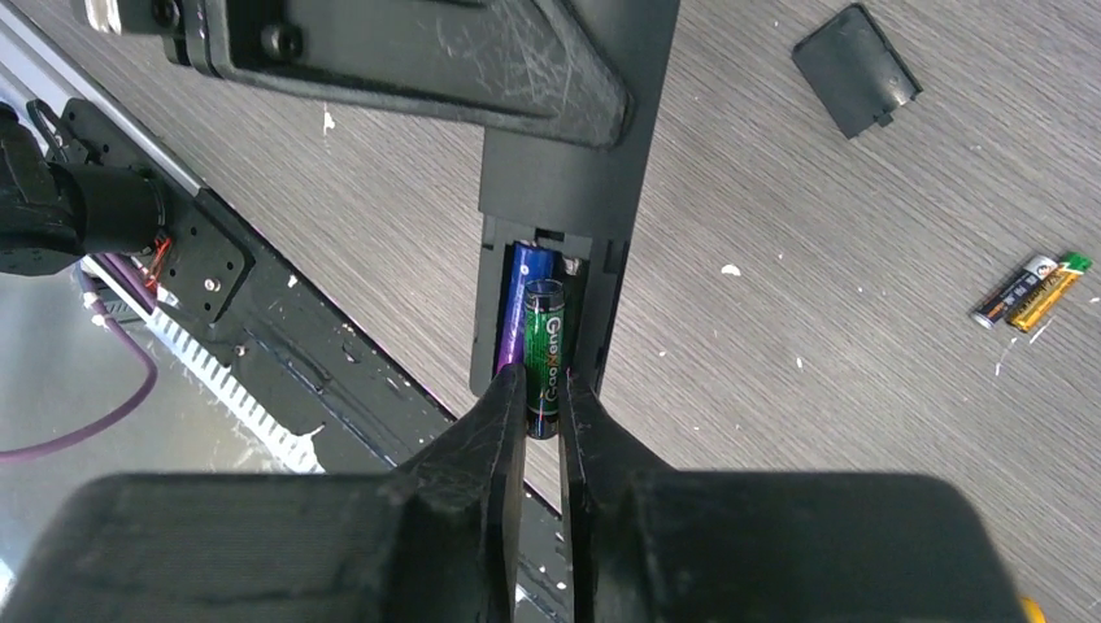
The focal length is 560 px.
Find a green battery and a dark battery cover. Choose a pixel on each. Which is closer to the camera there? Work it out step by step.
Green battery: at (544, 292), depth: about 13.2 cm
Dark battery cover: at (847, 59), depth: about 28.3 cm
Compare the depths: 13.2 < 28.3
Closer to the camera: green battery
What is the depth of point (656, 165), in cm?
32.2
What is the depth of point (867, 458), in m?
0.31
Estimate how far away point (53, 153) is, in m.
0.43
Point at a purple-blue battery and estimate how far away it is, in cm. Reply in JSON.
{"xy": [532, 260], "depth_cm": 13.8}
